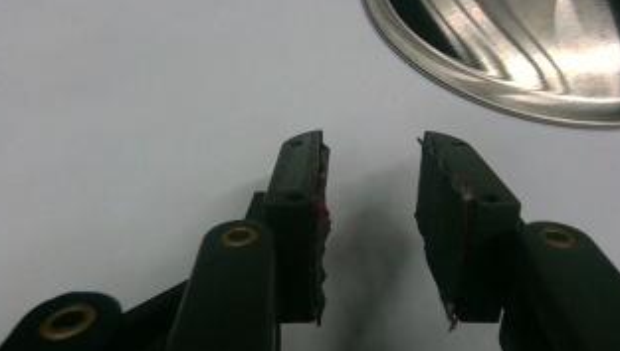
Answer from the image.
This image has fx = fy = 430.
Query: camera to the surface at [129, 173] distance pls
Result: 0.131 m
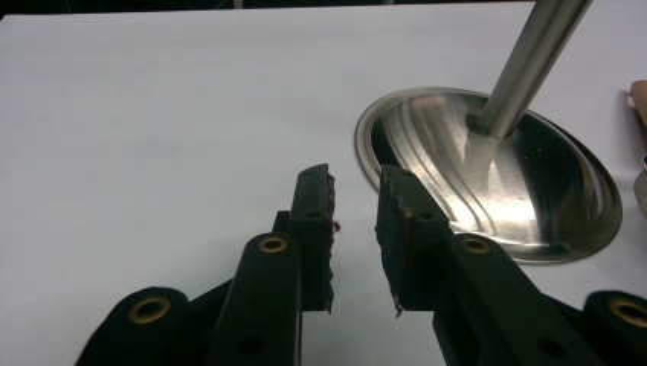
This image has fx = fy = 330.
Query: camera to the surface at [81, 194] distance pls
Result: 0.151 m
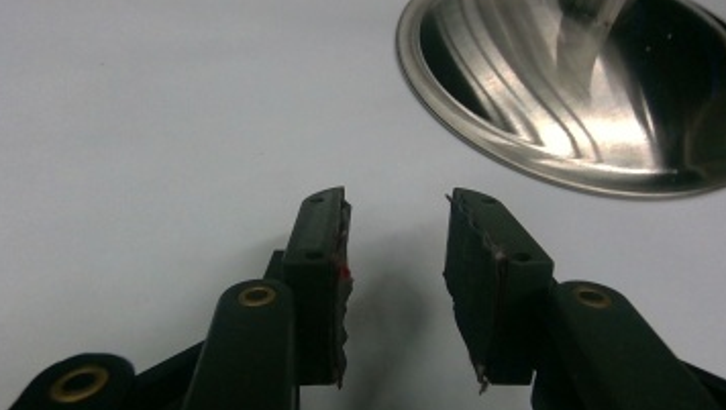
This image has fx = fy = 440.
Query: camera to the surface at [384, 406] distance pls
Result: 0.100 m
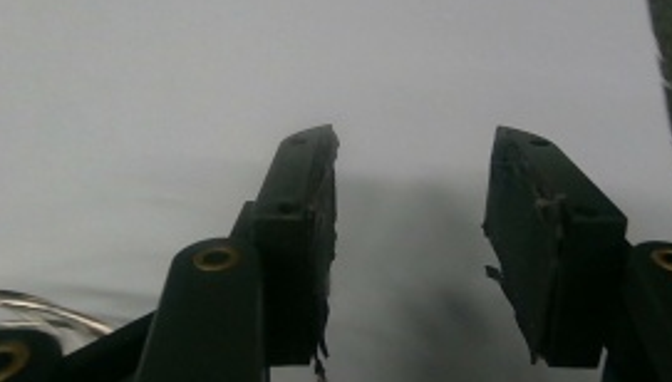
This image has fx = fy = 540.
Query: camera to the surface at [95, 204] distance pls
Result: 0.153 m
